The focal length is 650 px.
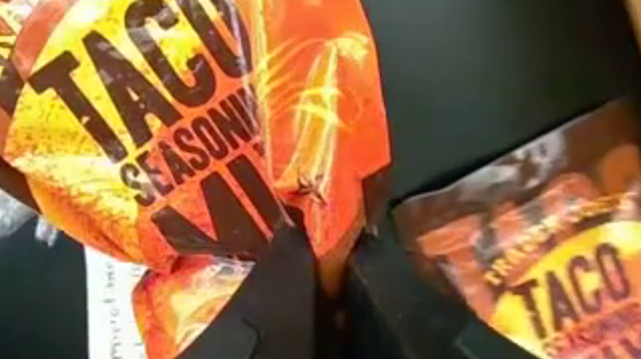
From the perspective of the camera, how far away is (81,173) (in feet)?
0.347

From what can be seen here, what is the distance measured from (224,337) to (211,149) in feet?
0.141

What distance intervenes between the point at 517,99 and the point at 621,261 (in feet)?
0.191

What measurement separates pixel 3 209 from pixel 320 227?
11.5 cm

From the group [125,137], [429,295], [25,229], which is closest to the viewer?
[429,295]

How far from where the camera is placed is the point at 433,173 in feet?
0.653

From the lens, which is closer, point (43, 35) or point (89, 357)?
point (43, 35)

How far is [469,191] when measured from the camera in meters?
0.198

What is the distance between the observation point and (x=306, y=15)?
0.320 ft

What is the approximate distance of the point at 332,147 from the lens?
0.095 metres

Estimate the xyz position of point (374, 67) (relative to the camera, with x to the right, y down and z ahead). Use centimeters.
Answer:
(0.8, -1.8, 10.2)

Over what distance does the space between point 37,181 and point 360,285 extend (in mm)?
59

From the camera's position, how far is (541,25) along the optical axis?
19.4 centimetres

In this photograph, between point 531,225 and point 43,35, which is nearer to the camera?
point 43,35

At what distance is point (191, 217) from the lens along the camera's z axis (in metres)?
0.109

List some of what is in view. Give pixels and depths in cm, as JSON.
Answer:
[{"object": "red-orange taco packet", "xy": [141, 43], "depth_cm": 10.0}]

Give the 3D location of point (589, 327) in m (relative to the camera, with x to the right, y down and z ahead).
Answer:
(0.080, 0.044, 0.207)

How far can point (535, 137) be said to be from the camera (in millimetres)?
202
